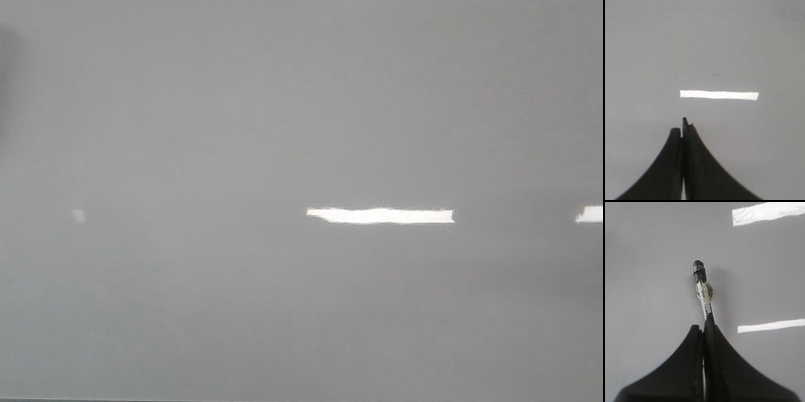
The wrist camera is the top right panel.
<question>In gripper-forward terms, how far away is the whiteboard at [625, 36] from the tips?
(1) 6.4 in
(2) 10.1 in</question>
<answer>2</answer>
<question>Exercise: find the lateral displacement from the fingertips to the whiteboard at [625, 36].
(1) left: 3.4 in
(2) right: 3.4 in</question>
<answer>1</answer>
